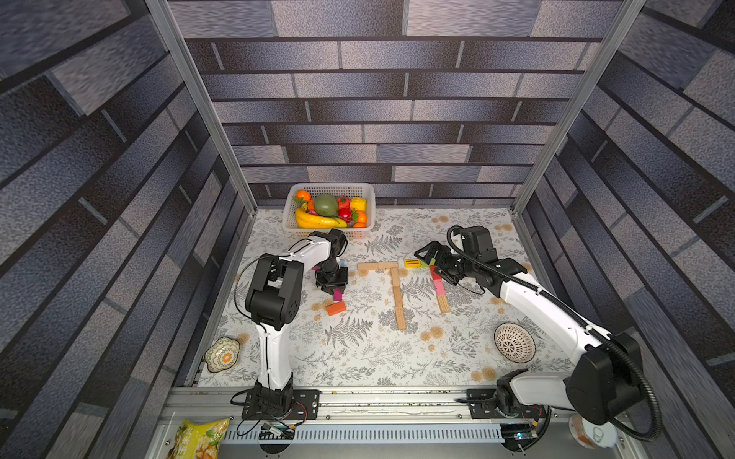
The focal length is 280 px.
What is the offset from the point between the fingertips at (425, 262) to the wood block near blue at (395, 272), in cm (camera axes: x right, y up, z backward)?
-7.4, -5.9, -18.4
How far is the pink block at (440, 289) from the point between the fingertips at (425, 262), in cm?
19.6
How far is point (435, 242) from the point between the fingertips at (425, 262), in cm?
10.8
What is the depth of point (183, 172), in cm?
82.2
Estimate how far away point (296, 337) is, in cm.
87.5
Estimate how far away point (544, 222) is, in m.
1.086
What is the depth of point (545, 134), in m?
1.006
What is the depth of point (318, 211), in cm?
109.8
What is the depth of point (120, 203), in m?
0.609
